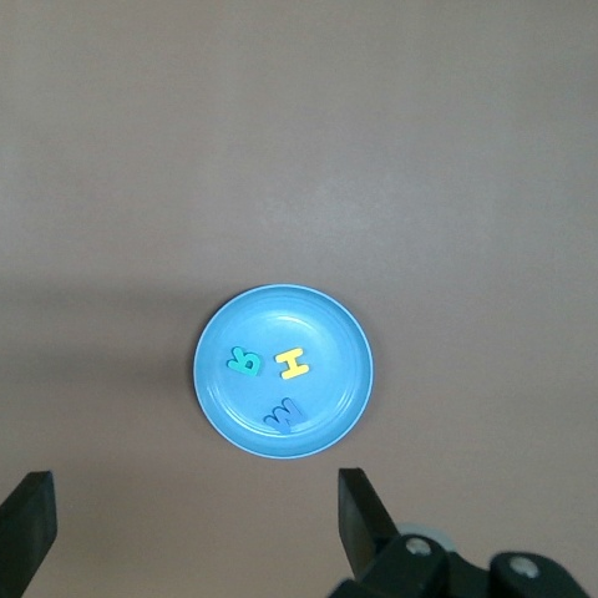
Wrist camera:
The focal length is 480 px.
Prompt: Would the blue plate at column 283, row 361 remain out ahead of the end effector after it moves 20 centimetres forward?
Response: Yes.

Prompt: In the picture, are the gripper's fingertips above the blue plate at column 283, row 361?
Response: No.

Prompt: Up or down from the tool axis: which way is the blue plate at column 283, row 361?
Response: For pointing at the blue plate at column 283, row 361, the required vertical shift in the end effector's frame is down.

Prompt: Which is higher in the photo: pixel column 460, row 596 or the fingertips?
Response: The fingertips are higher in the photo.

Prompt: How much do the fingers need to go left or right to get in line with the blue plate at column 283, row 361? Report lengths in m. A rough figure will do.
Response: Roughly 0.08 metres right for the blue plate at column 283, row 361.

